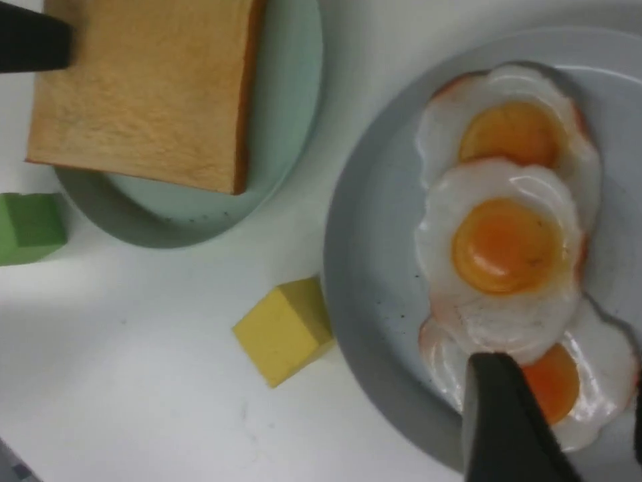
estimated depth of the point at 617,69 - 241mm
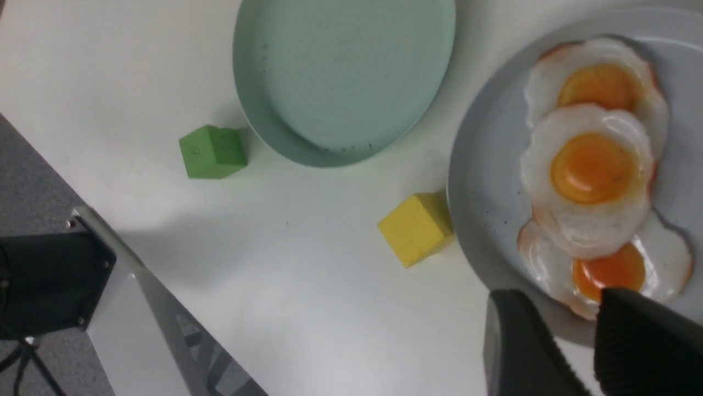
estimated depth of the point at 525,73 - 303mm
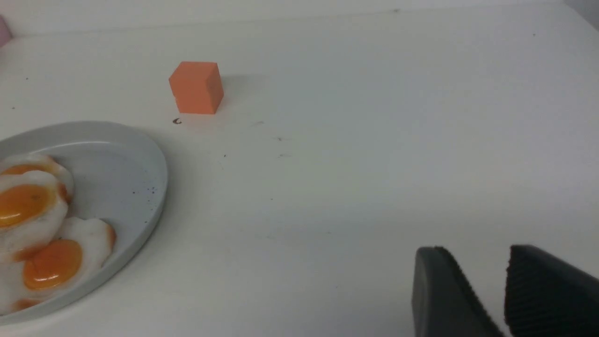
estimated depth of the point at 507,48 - 458mm
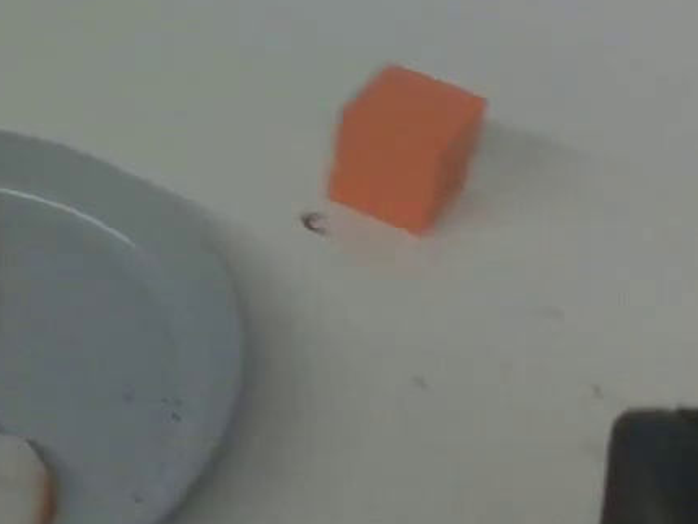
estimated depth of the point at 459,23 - 568mm
